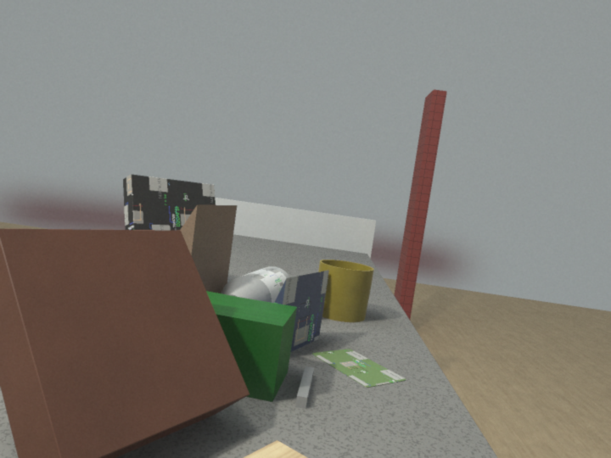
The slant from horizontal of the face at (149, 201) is 69 degrees.
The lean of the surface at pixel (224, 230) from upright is 0 degrees.
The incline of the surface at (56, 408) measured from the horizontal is 48 degrees.
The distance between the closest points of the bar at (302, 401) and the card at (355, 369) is 36mm.
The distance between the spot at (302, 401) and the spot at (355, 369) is 110mm.
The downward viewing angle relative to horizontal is 5 degrees.
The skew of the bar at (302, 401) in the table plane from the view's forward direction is 5 degrees.
